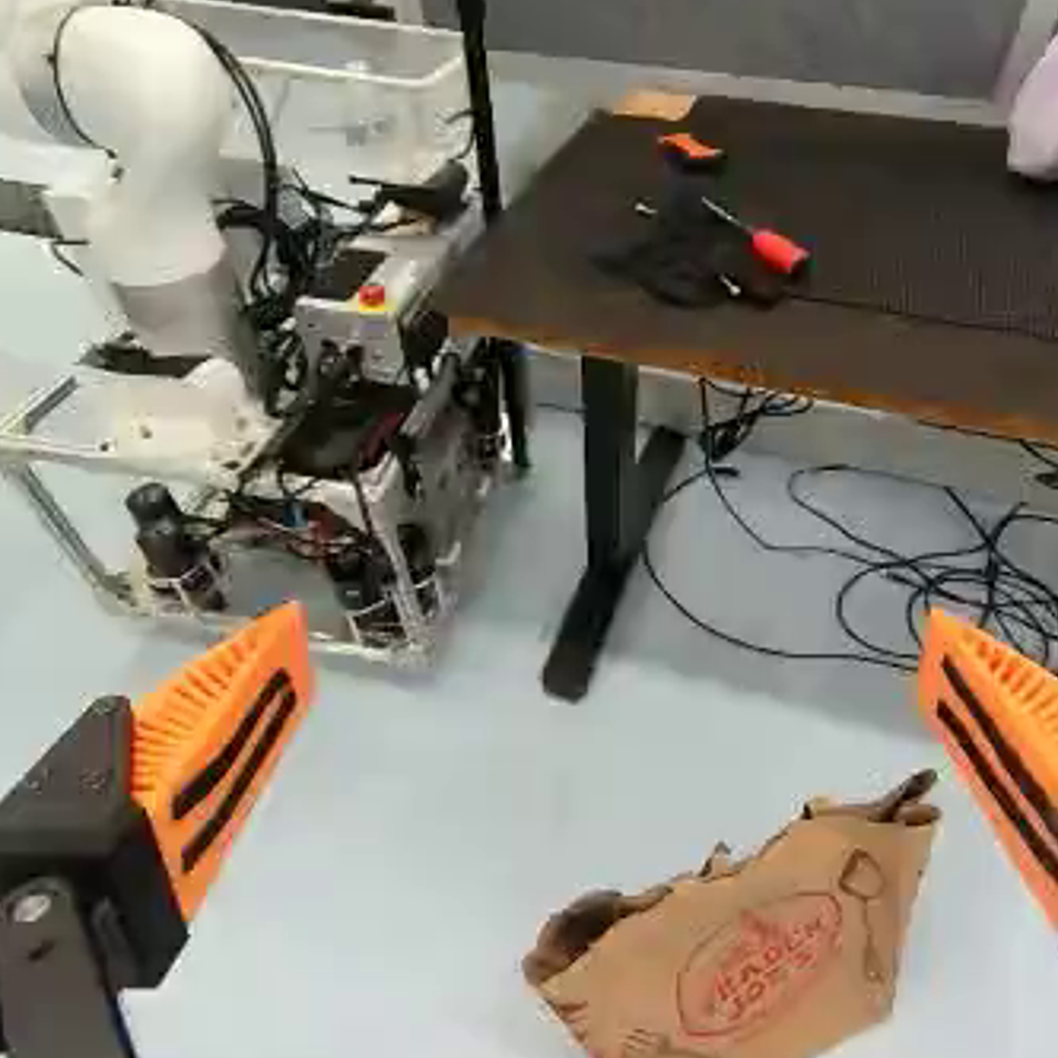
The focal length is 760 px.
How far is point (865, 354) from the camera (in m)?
0.622
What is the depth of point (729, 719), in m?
1.083
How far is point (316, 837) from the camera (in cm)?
96.2
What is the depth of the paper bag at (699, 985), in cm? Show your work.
Actual size: about 33.5 cm
Opposite edges: (577, 1038), (915, 892)
Size in pixels = sqrt((915 - 577)^2 + (1038 - 892)^2) = 368 px
Distance from the camera = focal length * actual size / size in pixels = 760 * 33.5 / 368 = 69.2 cm
